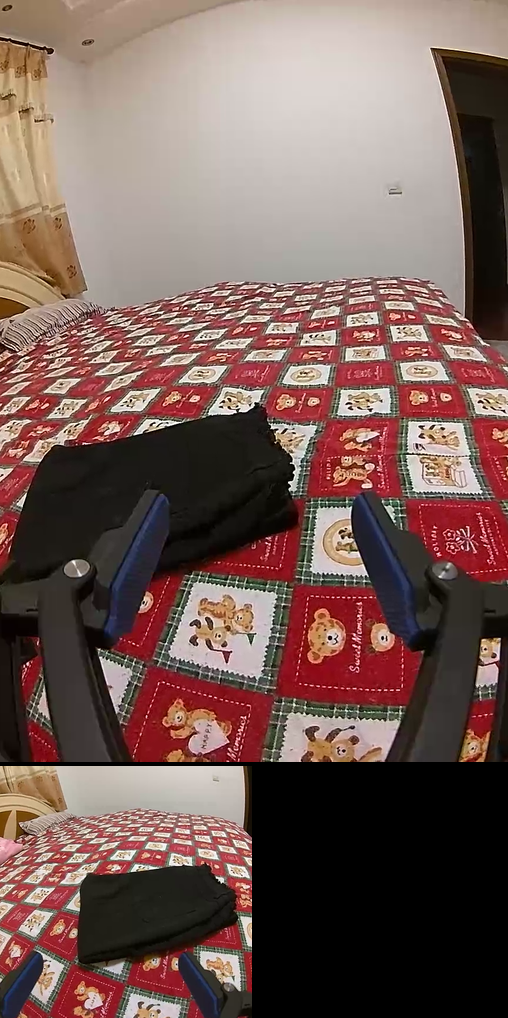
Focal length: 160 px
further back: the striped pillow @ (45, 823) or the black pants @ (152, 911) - the striped pillow
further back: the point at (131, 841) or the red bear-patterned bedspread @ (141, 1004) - the point at (131, 841)
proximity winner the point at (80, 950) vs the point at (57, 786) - the point at (80, 950)
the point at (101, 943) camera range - 233 mm
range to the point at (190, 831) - 744 mm
